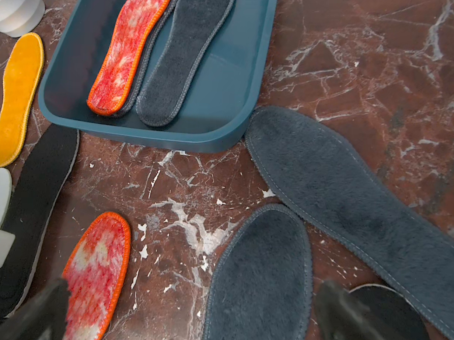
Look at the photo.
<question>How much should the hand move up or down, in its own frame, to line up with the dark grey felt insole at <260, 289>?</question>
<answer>4.4 inches down</answer>
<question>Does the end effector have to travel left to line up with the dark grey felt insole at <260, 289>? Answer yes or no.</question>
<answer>no</answer>
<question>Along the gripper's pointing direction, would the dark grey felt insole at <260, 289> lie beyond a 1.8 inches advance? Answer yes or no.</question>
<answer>yes</answer>
